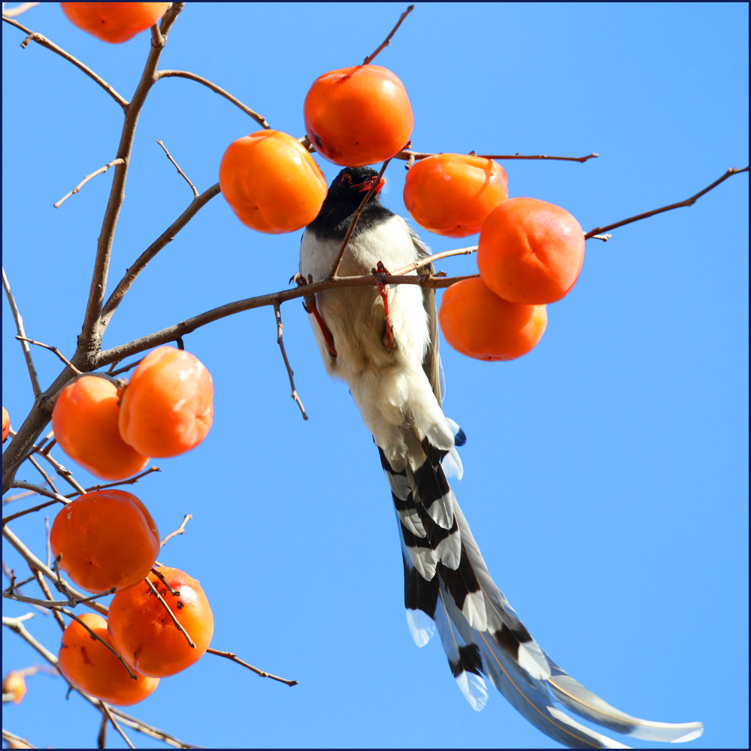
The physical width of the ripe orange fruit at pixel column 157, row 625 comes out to 8 cm.
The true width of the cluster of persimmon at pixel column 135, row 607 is 10 cm.
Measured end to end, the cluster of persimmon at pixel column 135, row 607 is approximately 15 cm.
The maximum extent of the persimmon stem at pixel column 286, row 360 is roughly 8 cm.
